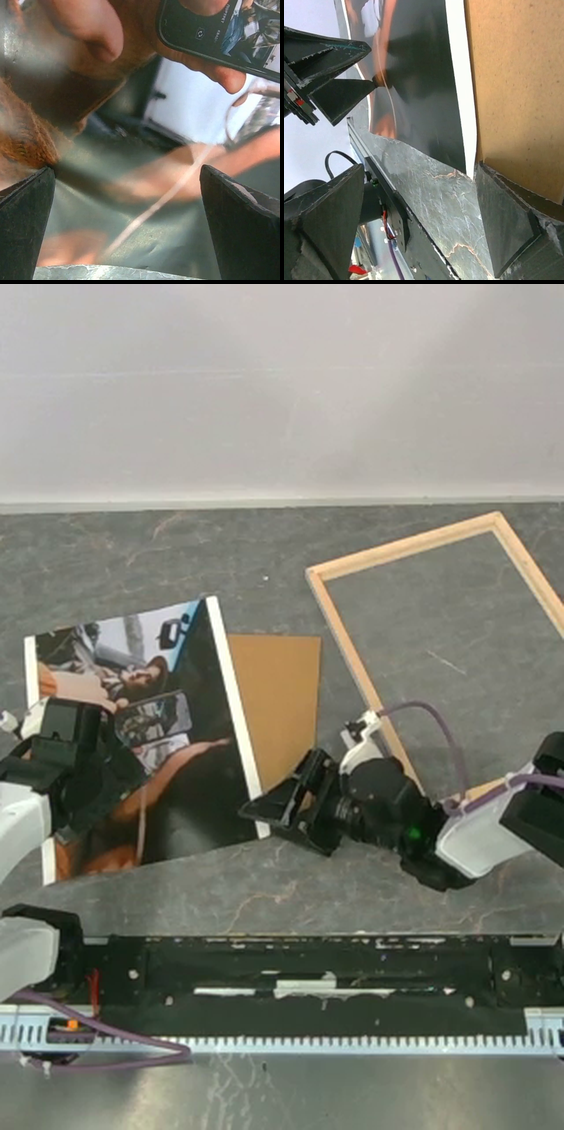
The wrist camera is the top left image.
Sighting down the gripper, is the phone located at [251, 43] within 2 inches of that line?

no

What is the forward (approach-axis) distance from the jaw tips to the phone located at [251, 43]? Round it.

~5 centimeters

